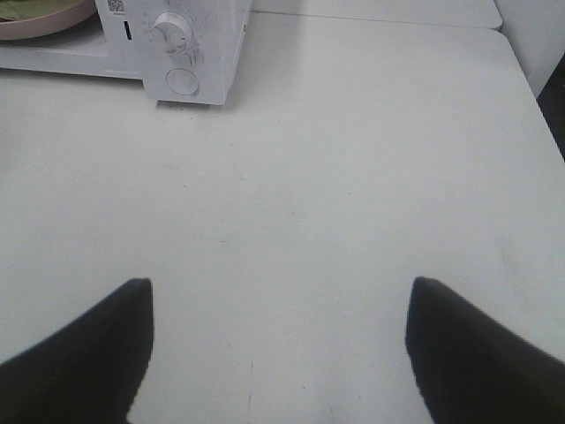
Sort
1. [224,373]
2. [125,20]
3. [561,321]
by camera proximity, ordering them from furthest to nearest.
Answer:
[125,20] > [561,321] > [224,373]

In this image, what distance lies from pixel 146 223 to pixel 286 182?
14.7 cm

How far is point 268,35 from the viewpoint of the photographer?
0.643 meters

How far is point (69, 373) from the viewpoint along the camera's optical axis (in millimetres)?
74

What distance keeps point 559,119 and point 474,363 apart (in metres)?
0.654

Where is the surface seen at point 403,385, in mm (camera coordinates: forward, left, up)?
(343, -93, -147)

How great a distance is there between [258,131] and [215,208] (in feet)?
0.394

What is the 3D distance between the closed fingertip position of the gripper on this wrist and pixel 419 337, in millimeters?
36

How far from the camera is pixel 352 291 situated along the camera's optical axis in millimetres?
391

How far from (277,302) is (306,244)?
6.6cm

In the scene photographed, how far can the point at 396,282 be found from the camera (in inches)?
15.67

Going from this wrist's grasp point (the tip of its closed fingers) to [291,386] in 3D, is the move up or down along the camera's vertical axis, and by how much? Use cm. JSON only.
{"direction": "down", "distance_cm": 11.5}

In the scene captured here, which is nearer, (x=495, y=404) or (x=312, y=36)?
(x=495, y=404)

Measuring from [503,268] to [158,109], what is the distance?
0.413 meters

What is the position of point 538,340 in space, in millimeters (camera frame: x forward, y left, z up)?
(370, -212, -121)

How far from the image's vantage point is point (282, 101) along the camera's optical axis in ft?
1.810

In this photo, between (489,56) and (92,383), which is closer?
(92,383)

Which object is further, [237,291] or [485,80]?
[485,80]

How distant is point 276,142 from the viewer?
1.657 ft

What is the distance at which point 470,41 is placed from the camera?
65.6 cm

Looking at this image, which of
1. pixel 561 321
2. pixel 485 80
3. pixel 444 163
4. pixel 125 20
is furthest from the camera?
pixel 485 80

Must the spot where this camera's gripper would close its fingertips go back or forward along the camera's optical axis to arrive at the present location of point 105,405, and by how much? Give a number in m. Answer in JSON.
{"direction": "back", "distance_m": 0.031}

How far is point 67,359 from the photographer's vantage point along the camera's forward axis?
0.077m

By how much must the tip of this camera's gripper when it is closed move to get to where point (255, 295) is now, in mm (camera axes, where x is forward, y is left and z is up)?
(264, 24, -57)

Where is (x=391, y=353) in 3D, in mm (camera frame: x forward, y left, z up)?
(358, -88, -128)

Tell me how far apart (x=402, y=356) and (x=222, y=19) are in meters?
0.357

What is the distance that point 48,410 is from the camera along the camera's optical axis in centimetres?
6.6
